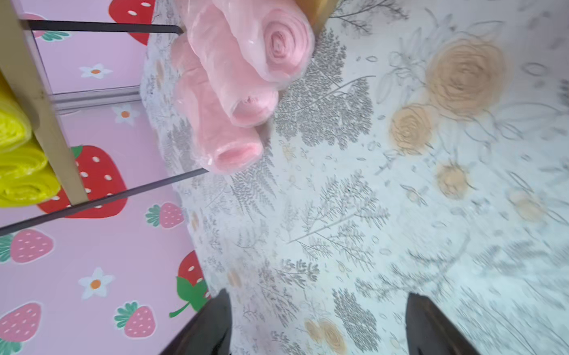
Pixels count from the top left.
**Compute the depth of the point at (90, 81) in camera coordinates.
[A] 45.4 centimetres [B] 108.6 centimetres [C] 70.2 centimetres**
[C]

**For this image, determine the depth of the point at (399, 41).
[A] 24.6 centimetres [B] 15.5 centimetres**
[B]

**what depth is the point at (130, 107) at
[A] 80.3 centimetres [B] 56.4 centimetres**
[A]

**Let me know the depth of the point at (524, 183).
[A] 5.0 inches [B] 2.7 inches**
[A]

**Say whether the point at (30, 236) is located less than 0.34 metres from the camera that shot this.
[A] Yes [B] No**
[B]

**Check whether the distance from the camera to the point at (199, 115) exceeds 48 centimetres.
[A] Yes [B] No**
[B]

